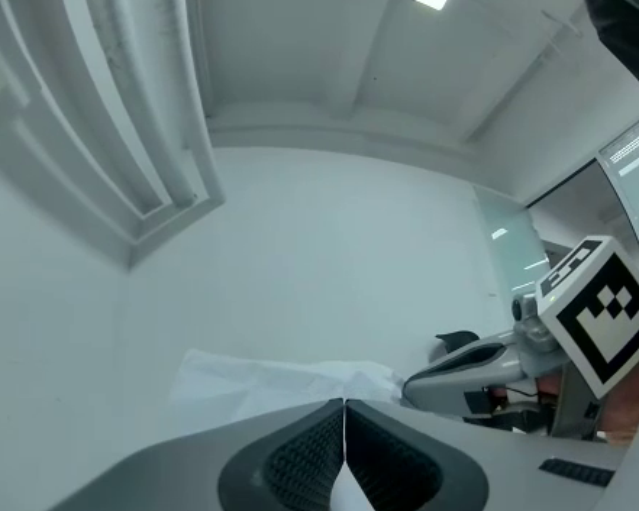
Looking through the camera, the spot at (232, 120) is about 1.9 metres away.
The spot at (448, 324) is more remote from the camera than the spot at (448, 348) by 0.2 metres.
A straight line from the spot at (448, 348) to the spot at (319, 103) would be 2.6 metres long.
